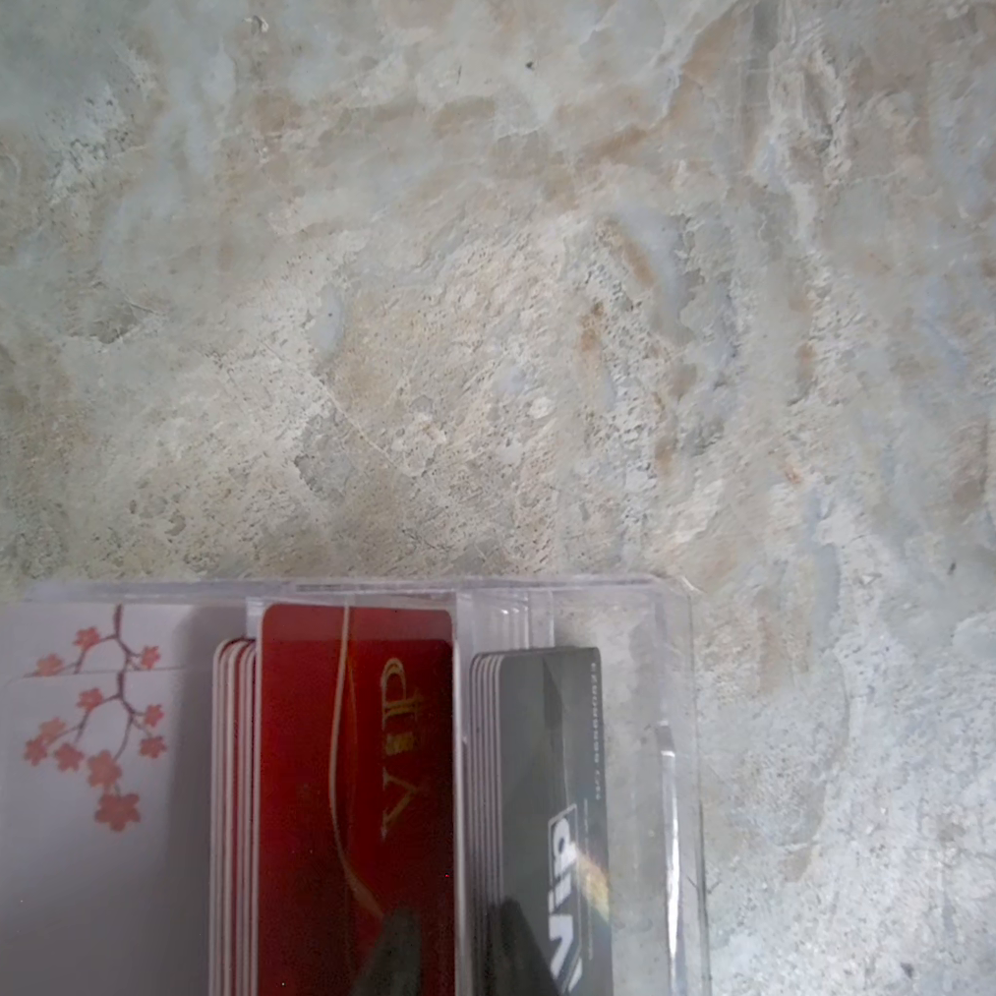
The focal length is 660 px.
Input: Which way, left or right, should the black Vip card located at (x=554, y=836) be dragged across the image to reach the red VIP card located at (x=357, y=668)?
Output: Left.
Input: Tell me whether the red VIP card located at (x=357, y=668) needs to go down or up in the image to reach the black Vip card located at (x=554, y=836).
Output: Down.
